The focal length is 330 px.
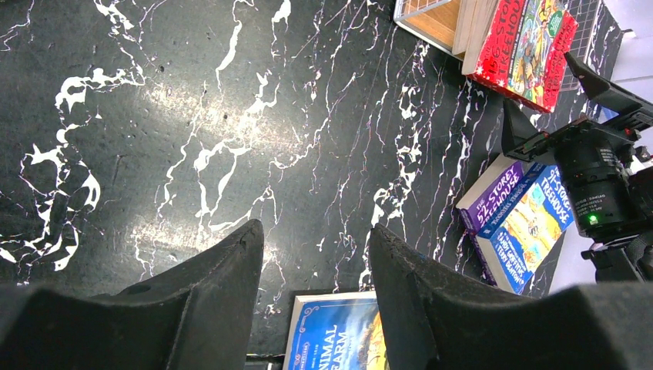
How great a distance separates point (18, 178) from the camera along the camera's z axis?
23.6 centimetres

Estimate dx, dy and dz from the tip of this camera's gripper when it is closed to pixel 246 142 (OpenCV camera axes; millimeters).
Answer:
(-69, -62, 169)

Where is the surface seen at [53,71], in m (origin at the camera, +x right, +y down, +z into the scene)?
(-0.193, -0.085, 0.238)

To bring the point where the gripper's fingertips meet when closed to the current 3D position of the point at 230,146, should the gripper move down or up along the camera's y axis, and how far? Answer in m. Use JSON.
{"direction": "up", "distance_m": 0.056}

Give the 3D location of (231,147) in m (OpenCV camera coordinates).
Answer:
(-0.084, -0.038, 0.312)

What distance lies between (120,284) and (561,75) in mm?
623

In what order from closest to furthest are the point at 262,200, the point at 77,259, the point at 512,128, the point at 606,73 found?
the point at 77,259 < the point at 262,200 < the point at 512,128 < the point at 606,73

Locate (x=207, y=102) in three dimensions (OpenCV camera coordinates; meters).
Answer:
(-0.101, -0.076, 0.295)

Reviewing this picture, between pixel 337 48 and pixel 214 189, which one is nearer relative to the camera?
pixel 214 189

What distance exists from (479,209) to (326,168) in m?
0.262

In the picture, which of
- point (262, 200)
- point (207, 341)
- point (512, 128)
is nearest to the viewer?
point (207, 341)

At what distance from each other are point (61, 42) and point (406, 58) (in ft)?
1.125

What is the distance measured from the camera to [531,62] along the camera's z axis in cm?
44.7

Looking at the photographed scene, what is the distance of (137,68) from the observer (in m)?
0.264

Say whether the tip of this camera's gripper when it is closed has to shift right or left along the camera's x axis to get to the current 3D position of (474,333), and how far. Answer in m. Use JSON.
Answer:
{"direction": "right", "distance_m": 0.025}

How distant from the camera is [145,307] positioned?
51 millimetres

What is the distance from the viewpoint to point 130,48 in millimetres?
260

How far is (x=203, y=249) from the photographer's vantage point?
12.28 inches

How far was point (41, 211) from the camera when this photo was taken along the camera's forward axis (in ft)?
0.806

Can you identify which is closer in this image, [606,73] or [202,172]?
[202,172]

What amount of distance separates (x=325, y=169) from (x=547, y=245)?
43.0 centimetres

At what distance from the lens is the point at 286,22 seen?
1.057 feet

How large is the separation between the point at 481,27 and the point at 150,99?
372 millimetres

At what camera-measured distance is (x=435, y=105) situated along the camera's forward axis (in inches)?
17.43

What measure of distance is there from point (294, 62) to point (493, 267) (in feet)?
1.403

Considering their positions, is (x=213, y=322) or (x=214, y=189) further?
(x=214, y=189)

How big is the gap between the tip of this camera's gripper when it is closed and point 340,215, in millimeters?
240
